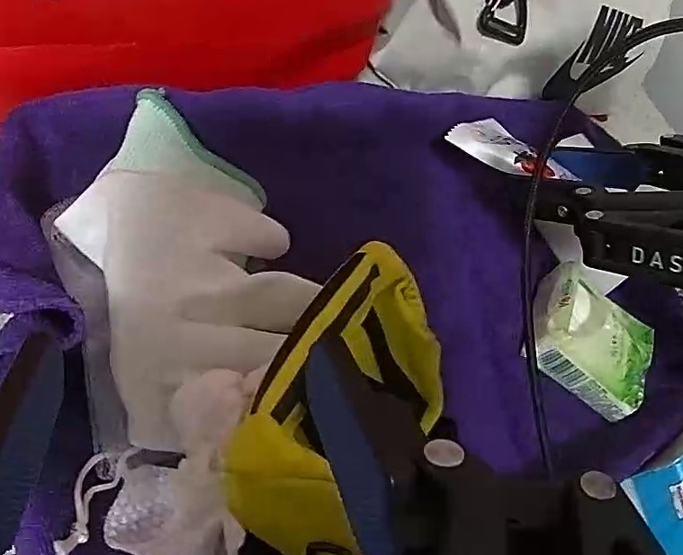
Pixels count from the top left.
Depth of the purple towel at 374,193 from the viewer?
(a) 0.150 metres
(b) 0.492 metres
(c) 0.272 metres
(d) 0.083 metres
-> c
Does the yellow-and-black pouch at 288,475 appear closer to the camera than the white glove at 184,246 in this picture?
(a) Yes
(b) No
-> a
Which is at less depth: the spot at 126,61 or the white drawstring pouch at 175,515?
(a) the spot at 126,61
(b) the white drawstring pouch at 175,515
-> b
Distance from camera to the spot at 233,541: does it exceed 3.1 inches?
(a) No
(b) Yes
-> b
